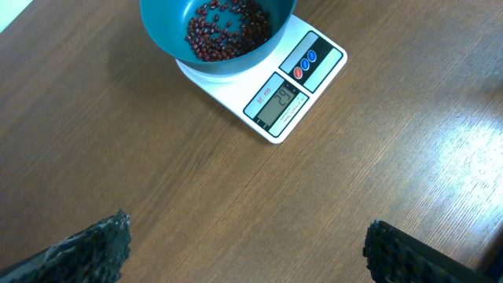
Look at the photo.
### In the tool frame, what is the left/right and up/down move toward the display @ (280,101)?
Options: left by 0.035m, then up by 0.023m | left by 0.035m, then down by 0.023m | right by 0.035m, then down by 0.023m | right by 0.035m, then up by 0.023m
right by 0.035m, then down by 0.023m

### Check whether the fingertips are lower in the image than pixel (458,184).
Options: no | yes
yes

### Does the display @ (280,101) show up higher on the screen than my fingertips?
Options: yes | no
yes

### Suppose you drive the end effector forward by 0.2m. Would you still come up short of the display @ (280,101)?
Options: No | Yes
Yes

